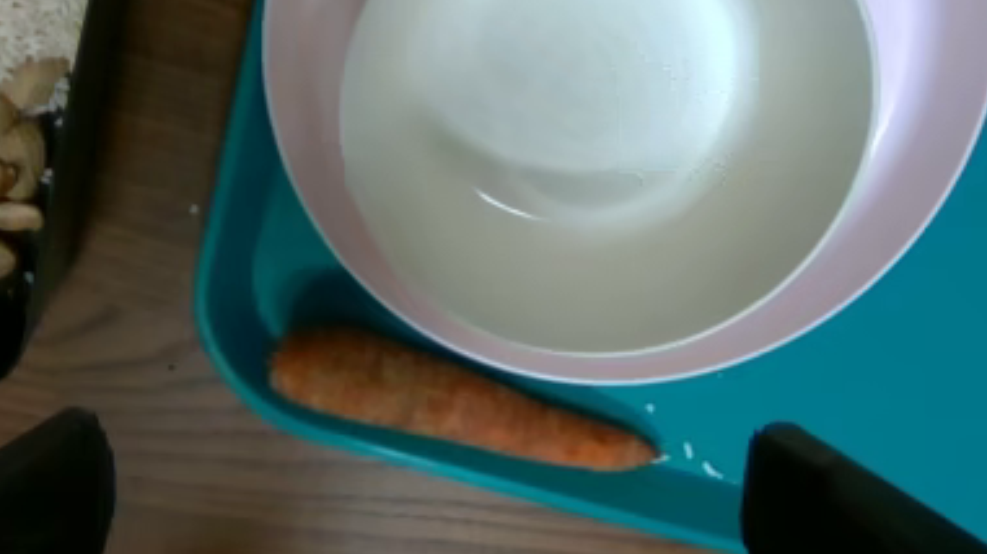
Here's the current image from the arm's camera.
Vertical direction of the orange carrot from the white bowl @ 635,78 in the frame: down
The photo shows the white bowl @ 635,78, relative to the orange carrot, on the right.
